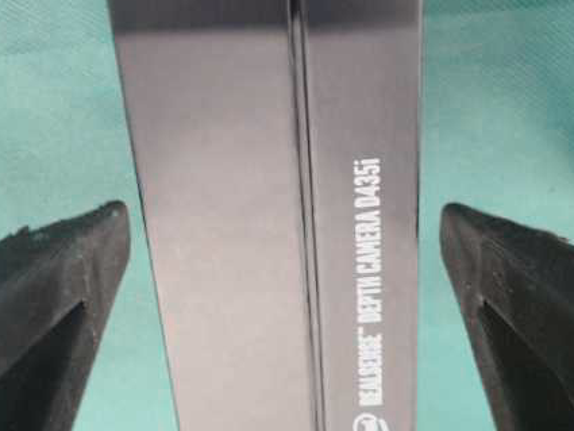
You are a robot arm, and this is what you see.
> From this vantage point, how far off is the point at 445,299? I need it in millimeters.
288
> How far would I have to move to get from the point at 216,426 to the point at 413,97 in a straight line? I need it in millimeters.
87
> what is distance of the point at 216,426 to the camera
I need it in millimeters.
189
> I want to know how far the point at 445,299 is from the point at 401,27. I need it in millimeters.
163
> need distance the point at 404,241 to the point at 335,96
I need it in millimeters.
32
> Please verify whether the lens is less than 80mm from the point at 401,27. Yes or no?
No.
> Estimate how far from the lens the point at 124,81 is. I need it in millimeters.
146
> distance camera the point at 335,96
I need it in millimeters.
146
